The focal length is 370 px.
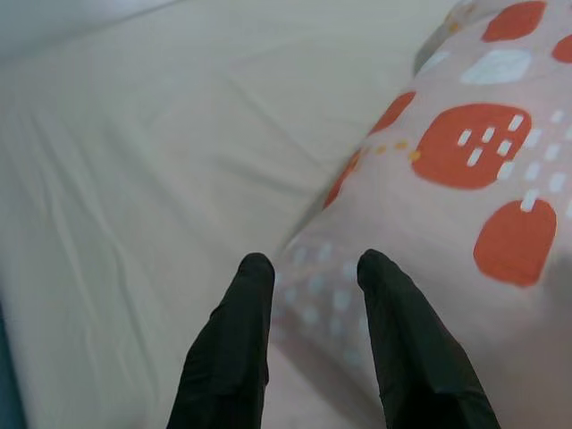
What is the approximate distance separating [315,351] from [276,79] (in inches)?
16.35

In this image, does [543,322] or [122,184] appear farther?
[122,184]

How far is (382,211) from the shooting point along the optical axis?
248 millimetres

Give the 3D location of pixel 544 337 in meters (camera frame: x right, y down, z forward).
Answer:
(0.137, 0.065, 0.198)

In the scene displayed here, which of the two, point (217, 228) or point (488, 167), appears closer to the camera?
point (488, 167)

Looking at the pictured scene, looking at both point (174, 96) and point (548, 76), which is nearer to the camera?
point (548, 76)

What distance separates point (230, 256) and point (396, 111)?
21.9cm

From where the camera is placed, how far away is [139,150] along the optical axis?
19.45 inches

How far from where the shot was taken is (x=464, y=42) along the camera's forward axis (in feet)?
1.192

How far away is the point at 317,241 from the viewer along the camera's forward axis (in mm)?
266

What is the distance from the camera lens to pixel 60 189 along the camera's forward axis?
469 millimetres

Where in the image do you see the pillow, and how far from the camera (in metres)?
(465, 180), 0.242 metres

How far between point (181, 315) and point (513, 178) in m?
0.305

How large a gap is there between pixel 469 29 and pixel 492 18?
2.2 cm

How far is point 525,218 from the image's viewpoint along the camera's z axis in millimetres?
220

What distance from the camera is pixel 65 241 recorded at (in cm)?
42.5

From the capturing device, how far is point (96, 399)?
1.083 feet

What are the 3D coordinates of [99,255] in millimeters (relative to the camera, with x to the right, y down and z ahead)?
(-210, 44, 411)
